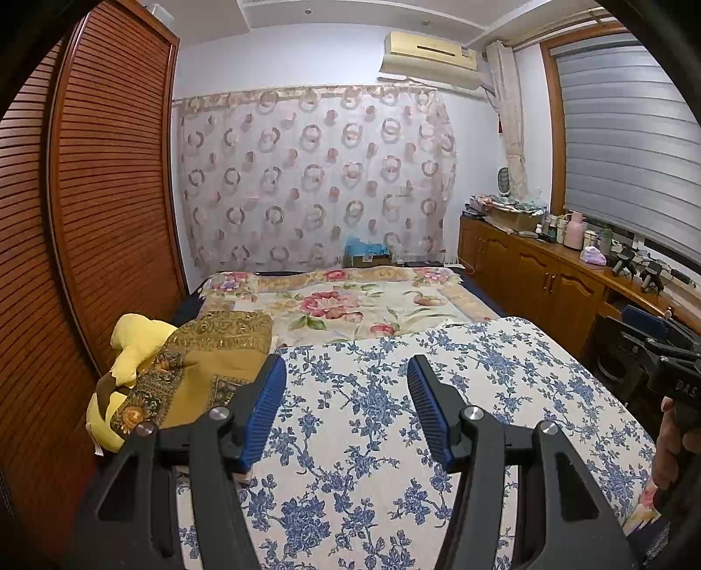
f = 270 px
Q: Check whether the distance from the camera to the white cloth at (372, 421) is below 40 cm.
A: yep
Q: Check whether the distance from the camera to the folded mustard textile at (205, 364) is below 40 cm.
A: yep
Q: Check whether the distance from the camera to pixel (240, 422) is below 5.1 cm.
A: nope
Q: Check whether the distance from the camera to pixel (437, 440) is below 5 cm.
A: nope
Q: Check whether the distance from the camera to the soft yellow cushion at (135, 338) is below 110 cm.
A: yep
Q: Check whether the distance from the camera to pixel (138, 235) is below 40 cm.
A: nope
